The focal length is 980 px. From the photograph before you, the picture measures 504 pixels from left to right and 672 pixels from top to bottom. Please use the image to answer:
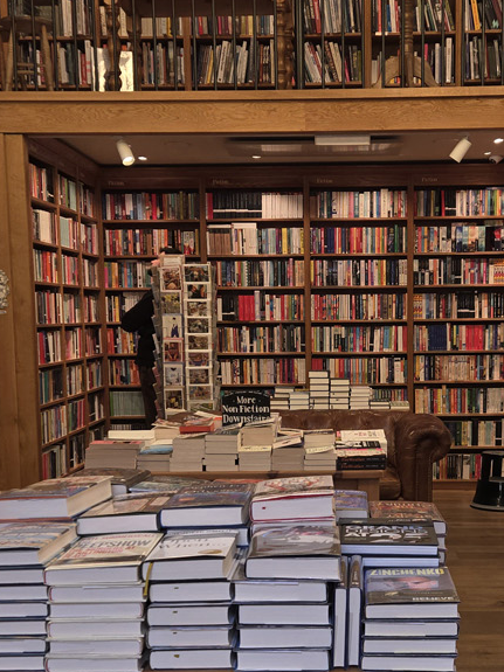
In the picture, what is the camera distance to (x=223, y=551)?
5.55 ft

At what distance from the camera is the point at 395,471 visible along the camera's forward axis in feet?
19.1

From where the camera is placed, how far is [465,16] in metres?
7.44

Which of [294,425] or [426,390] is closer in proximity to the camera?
[294,425]

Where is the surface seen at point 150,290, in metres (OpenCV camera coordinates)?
(-0.79, -0.34, 7.94)

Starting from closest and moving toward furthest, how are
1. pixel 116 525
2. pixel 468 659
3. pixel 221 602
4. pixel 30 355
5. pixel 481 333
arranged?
pixel 221 602, pixel 116 525, pixel 468 659, pixel 30 355, pixel 481 333

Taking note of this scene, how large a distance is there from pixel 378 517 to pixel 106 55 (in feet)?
20.3

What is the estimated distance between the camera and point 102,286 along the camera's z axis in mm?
8145

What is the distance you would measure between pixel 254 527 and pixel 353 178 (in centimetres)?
640

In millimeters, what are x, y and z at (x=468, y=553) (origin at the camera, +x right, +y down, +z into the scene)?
(1277, 1284, 5622)

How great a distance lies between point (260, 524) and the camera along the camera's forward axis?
191 cm

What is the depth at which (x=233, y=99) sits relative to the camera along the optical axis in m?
6.04

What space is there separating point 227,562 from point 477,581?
3.63 metres

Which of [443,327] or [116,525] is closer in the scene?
[116,525]

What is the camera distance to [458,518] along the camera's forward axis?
6.69 metres

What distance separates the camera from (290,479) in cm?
225

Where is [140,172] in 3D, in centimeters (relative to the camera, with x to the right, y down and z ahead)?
(-87, -129, 822)

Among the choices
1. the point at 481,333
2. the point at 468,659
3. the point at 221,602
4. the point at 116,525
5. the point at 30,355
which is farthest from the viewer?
the point at 481,333

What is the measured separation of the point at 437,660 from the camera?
158 centimetres

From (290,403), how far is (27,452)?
1.93 m

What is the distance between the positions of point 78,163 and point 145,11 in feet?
4.18

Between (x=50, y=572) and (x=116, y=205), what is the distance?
681 cm

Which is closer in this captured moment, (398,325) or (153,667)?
(153,667)
